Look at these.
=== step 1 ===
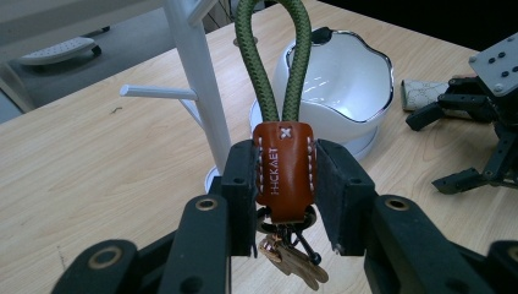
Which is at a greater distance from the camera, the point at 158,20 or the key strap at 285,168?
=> The point at 158,20
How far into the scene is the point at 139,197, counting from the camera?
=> 0.298 meters
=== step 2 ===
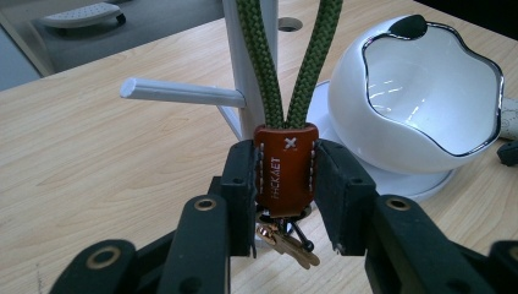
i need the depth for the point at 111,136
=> 0.290 meters
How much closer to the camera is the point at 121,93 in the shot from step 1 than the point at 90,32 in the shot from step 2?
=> 1.366 meters
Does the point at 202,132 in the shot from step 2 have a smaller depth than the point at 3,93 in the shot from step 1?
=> Yes
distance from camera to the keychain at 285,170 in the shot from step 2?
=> 0.092 meters
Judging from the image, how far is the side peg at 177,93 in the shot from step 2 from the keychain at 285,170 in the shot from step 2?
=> 0.047 meters
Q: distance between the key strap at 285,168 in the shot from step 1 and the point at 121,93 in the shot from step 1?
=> 0.117 meters
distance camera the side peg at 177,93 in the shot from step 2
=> 0.095 meters
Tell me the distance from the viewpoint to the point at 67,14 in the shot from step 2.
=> 1.453 meters
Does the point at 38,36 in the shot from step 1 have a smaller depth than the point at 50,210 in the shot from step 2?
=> No
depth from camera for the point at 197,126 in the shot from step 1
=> 0.368 meters
